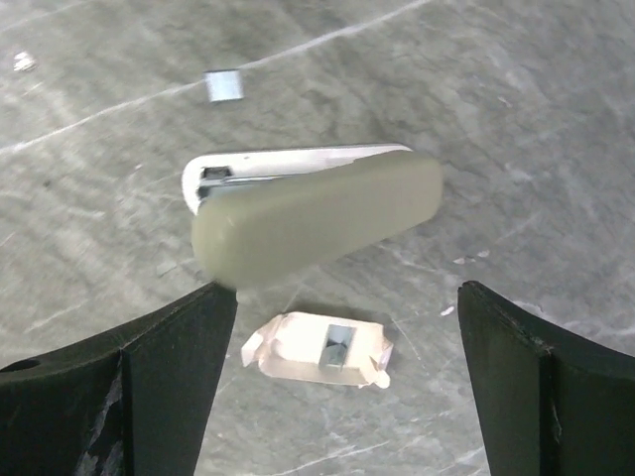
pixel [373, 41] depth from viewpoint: 0.185 m.
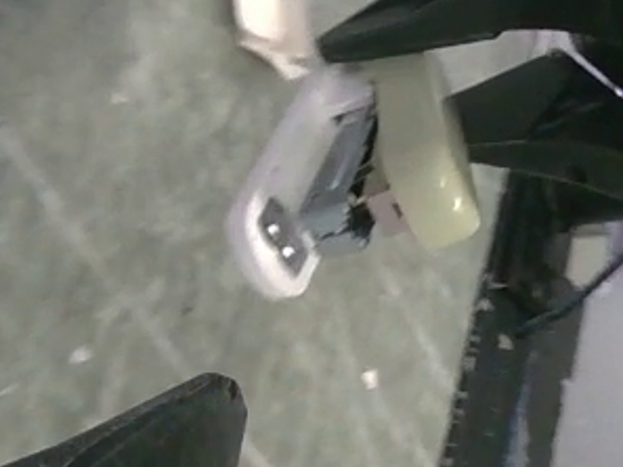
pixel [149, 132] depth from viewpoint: 0.381 m.
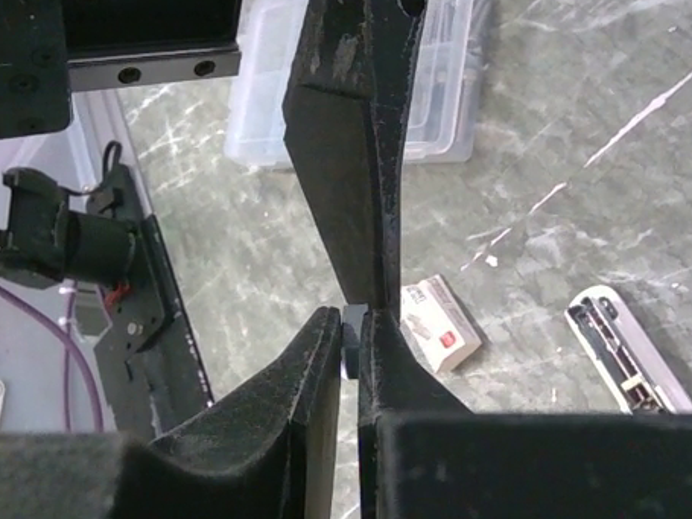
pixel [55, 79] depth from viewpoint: 0.154 m.
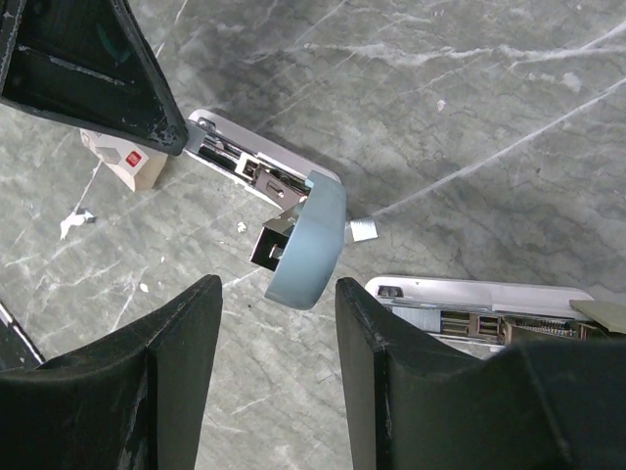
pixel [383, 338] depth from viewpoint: 0.088 m.
